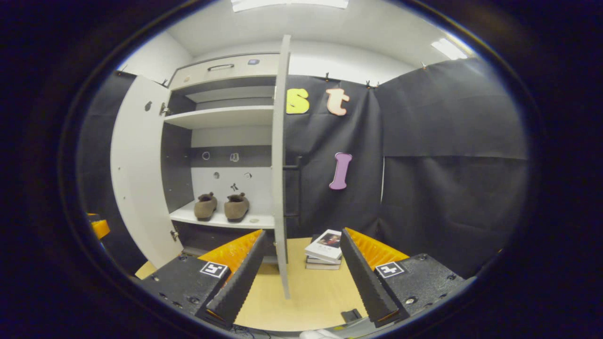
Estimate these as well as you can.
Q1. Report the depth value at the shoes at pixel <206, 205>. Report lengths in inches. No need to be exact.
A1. 19 in

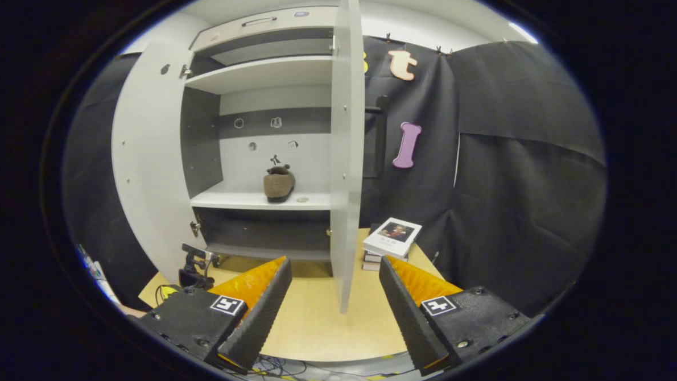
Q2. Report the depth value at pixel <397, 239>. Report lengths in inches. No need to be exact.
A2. 28 in

